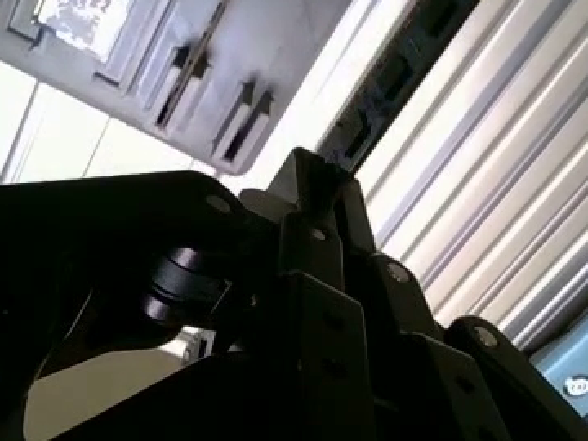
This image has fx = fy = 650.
Which lies at a shorter distance from the camera: the surface at (459, 304) or the surface at (289, 124)? Answer in JSON.
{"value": "surface at (289, 124)"}
Out of the surface at (428, 262) and the surface at (427, 51), which is closer in? Answer in JSON.
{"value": "surface at (427, 51)"}
What distance is the surface at (306, 74) from the camera at (cm)? Answer in JSON.
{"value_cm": 31}
